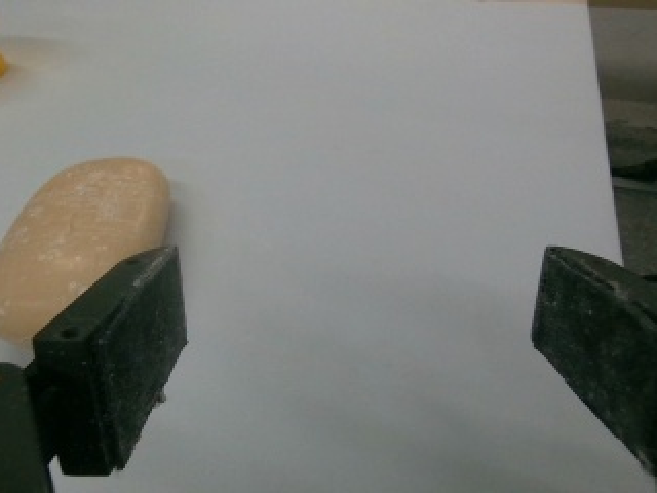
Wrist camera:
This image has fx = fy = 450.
From this vantage point, how far off is the spot at pixel (288, 157)? A rough figure will do.
22 centimeters
Is it the spot at pixel (423, 175) or the spot at pixel (528, 411) that's farther from the camera?
the spot at pixel (423, 175)
From the camera's point of view, is the spot at pixel (196, 319) or the spot at pixel (639, 46) farther away?
the spot at pixel (639, 46)
need distance the spot at pixel (434, 391) to the spot at pixel (288, 157)
A rough figure will do.
13 centimeters
Is the spot at pixel (302, 192) nearer the camera than the spot at pixel (434, 391) is?
no
how far apart the spot at pixel (639, 46) and the spot at pixel (423, 175)
A rough figure will do.
193 centimeters
I need the actual distance from the spot at pixel (196, 319) to the spot at pixel (528, 411), not the on-screen one. A rough figure will do.
11 centimeters
